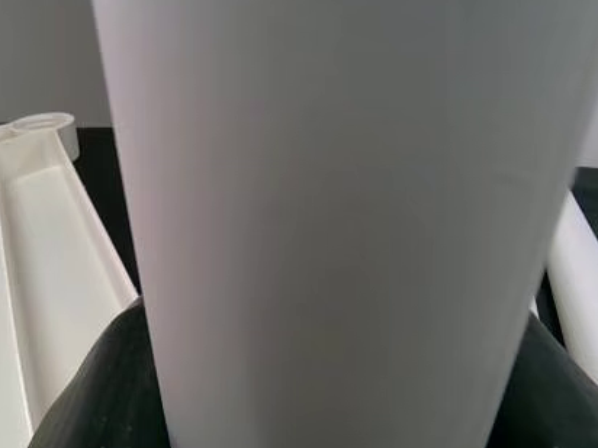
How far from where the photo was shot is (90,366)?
0.206 ft

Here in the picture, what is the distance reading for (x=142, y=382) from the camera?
60mm

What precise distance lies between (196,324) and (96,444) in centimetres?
1.5

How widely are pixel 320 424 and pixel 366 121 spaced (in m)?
0.027

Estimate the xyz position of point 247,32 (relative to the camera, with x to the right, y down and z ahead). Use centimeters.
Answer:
(-0.4, -1.5, 4.6)

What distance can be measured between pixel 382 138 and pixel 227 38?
1.5 centimetres

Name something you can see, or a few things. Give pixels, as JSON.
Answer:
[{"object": "tube", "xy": [367, 232]}]

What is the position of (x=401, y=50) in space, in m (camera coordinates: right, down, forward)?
(0.008, -0.013, 0.046)

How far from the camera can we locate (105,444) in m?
0.054

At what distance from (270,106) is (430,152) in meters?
0.014

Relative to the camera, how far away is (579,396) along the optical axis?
6.1 centimetres

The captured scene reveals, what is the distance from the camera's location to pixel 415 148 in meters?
0.050

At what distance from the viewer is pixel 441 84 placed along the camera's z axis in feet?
0.157

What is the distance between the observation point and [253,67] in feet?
0.155

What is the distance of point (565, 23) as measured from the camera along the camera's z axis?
0.049m
